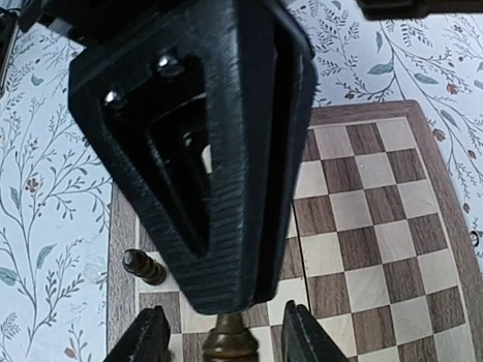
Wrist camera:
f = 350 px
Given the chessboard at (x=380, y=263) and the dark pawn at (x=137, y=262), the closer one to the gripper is the dark pawn.
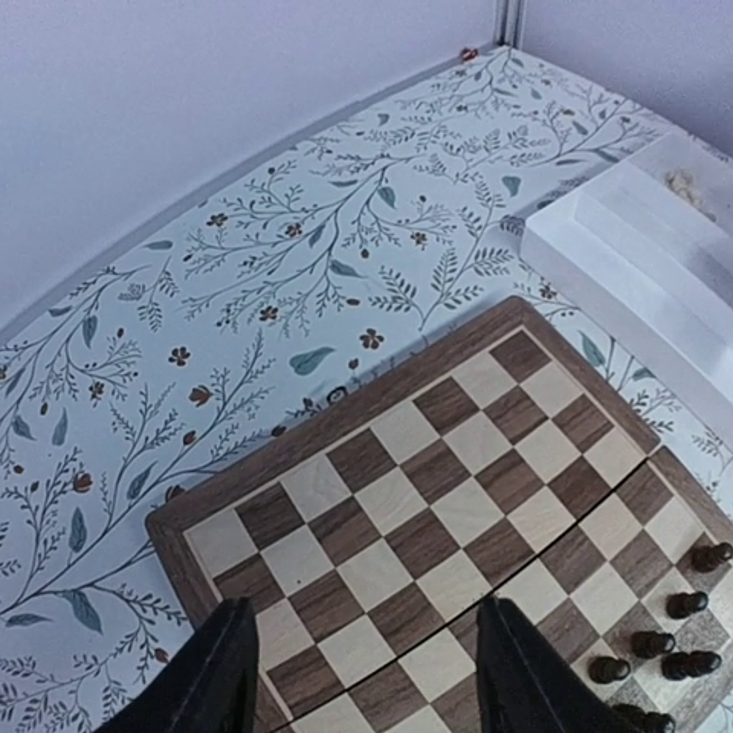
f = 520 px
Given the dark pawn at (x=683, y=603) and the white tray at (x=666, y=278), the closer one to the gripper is the dark pawn.
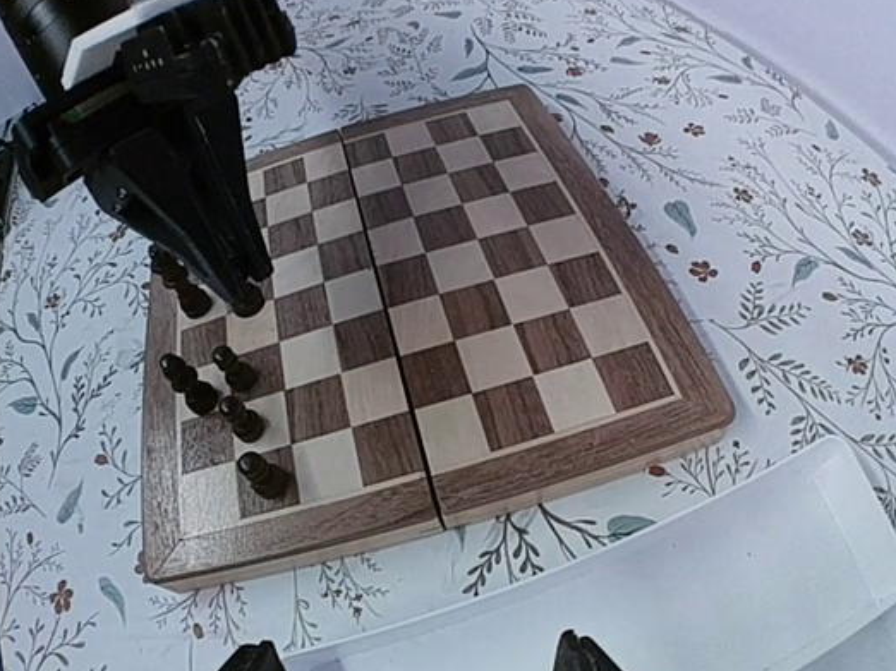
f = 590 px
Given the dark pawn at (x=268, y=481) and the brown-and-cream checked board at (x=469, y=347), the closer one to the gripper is the dark pawn.
